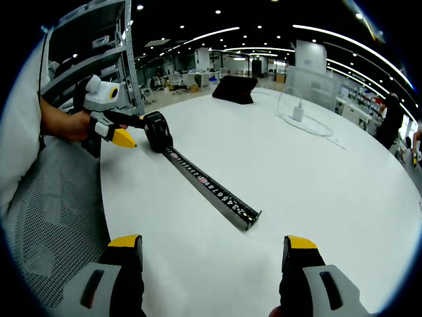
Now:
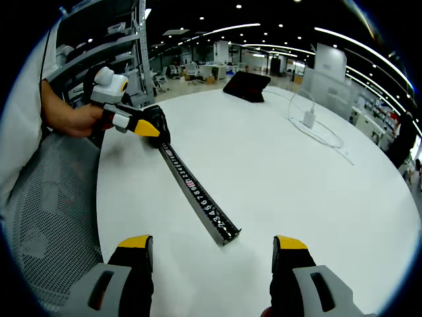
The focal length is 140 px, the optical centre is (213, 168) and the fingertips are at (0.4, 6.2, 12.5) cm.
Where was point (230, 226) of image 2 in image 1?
[250, 211]
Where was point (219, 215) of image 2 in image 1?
[237, 203]
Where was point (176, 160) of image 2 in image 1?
[183, 161]
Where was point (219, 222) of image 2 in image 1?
[238, 209]
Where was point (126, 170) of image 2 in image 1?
[131, 175]
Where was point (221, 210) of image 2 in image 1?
[238, 198]
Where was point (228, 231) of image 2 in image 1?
[249, 216]
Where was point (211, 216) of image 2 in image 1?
[230, 205]
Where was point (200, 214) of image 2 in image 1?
[218, 205]
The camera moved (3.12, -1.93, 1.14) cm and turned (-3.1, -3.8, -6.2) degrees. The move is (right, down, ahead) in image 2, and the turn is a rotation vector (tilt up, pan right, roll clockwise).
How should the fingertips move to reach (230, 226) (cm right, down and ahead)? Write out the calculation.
Match in image 1: (250, 211)
Lens distortion: small
Corrected for the turn = (250, 211) rotated by (3.1, 3.8, 6.2) degrees = (255, 208)
Disparity in x = 255 - 230 = 25 px
Pixels from centre = 255 - 213 = 42 px
Depth = (focal length · move right - pixels from centre · move ahead) / disparity = (140 · 3.12 - 42 · 1.14) / 25 = (436.8 - 47.88) / 25 = 388.92 / 25 = 15.6 cm
Right of the camera ≈ 2.1 cm
Down from the camera ≈ 7.0 cm
Offset = (right, down, depth) - fingertips = (2.1, 7.0, 15.6) - (0.4, 6.2, 12.5) = (1.7, 0.8, 3.1) cm
Between the fingers? no
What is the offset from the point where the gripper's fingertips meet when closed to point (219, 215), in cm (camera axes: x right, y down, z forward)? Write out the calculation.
Match in image 1: (237, 203)
Lens distortion: small
Corrected for the turn = (237, 203) rotated by (3.1, 3.8, 6.2) degrees = (243, 198)
Disparity in x = 243 - 219 = 24 px
Pixels from centre = 243 - 213 = 30 px
Depth = (focal length · move right - pixels from centre · move ahead) / disparity = (140 · 3.12 - 30 · 1.14) / 24 = (436.8 - 34.2) / 24 = 402.6 / 24 = 16.8 cm
Right of the camera ≈ 0.9 cm
Down from the camera ≈ 6.0 cm
Offset = (right, down, depth) - fingertips = (0.9, 6.0, 16.8) - (0.4, 6.2, 12.5) = (0.5, -0.2, 4.3) cm
Between the fingers? no
